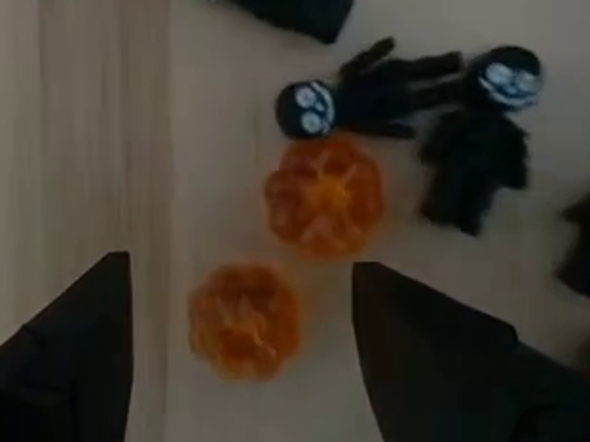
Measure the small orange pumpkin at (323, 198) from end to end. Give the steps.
Actual span ≈ 2.3 cm
Opposite edges: (315, 140), (333, 258)
Span in the image = √((333 - 315)² + (258 - 140)²) = 119 px
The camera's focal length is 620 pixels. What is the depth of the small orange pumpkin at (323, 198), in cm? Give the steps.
Depth = focal length · actual span / span in the image = 620 · 2.3 / 119 = 12.0 cm
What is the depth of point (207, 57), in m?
0.12
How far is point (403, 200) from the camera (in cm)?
11.9
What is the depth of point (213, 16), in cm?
11.9
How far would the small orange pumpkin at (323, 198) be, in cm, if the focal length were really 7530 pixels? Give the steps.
Depth = focal length · actual span / span in the image = 7530 · 2.3 / 119 = 145.5 cm
